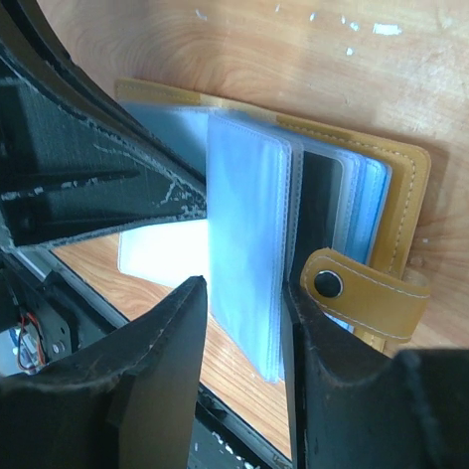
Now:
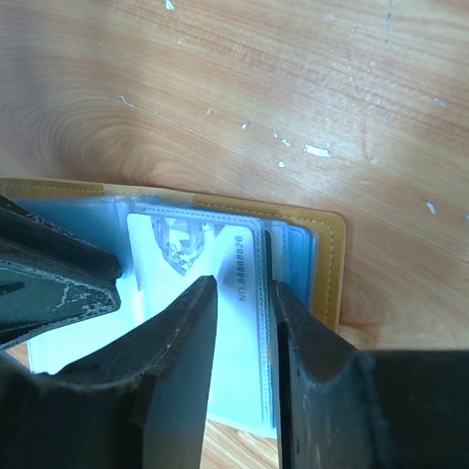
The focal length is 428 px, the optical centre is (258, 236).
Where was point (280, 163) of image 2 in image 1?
[348, 50]
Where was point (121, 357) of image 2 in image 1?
on the gripper
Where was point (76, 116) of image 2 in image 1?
[156, 40]
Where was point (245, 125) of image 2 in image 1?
[313, 16]
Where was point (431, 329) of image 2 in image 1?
out of view
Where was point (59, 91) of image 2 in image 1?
[141, 19]
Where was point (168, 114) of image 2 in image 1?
[239, 20]
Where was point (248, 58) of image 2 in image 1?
out of view
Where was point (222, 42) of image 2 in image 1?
out of view
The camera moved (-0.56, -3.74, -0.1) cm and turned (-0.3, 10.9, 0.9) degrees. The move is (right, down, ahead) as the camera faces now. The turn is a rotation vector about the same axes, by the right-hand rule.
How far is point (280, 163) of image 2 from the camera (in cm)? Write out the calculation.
In image 1: (348, 50)
Lens distortion: small
With the camera's turn undone = (348, 50) rotated by (0.3, -10.9, -0.9) degrees = (263, 50)
Disparity in y = 50 - 163 = -113 px
Pixels from centre = 50 - 236 = -186 px
Depth = (focal length · move down - pixels from centre · move ahead) / disparity = (428 · (-3.74) - (-186) · (-0.1)) / (-113) = (-1600.72 - 18.6) / (-113) = -1619.32 / (-113) = 14.3 cm
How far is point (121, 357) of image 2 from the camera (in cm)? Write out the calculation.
In image 1: it moves with the camera, so can't triangulate
Estimated depth ≈ 8.0 cm
